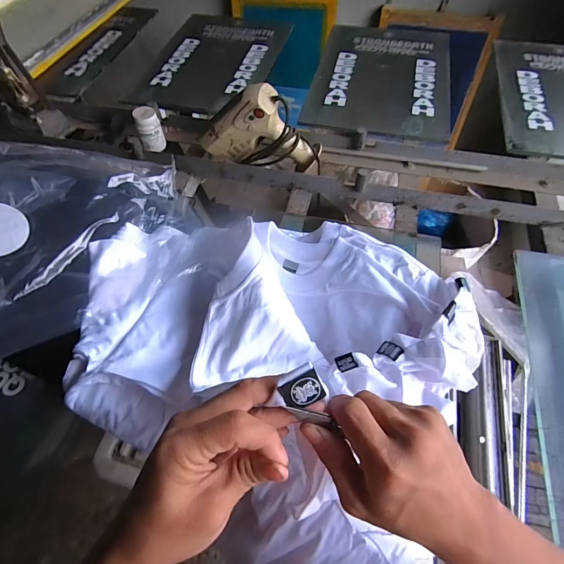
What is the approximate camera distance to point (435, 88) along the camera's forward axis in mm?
1036

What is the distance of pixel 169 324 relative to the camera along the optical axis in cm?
54.1

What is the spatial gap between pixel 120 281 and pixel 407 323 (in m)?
0.447

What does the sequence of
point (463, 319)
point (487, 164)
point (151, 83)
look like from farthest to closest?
point (151, 83), point (487, 164), point (463, 319)

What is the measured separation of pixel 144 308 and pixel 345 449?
1.364 feet

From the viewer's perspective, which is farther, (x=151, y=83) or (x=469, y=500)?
(x=151, y=83)

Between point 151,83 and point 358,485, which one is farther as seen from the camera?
point 151,83

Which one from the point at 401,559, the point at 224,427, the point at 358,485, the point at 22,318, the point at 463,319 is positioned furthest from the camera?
the point at 22,318

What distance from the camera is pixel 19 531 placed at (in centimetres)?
127.8

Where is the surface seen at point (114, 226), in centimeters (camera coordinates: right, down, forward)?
(-28.2, -9.3, 59.6)

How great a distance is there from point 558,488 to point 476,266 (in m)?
1.375

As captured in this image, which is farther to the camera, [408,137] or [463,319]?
[408,137]

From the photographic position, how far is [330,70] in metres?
1.118

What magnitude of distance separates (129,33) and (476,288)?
5.516 feet

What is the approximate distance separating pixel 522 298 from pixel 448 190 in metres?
1.169

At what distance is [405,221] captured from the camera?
781 millimetres

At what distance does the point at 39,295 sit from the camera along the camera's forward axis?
0.522 m

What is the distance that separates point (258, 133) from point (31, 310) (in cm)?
56.5

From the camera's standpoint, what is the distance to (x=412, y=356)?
16.81 inches

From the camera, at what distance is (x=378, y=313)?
49.6 centimetres

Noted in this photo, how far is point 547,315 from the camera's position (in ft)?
2.152

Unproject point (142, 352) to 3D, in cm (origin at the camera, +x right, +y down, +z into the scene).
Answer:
(-19.8, 10.1, 50.4)

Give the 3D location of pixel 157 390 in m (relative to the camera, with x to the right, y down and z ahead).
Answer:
(-0.166, 0.145, 0.473)
